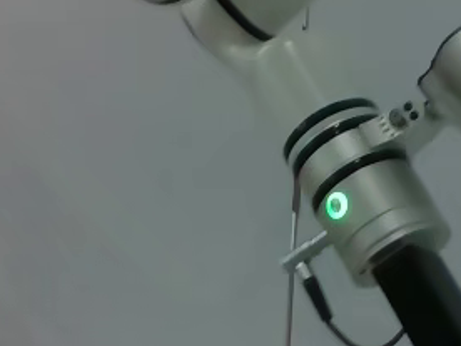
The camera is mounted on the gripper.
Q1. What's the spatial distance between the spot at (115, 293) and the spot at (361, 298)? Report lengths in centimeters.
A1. 18.8 cm

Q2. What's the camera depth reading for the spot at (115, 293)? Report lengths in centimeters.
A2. 77.8 cm

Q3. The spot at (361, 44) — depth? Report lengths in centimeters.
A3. 74.7 cm

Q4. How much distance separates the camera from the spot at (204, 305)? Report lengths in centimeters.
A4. 77.6 cm

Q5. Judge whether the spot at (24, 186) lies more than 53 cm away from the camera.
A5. yep

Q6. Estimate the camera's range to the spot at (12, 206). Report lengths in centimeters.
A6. 77.3 cm

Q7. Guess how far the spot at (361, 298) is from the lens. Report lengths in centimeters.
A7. 75.6 cm

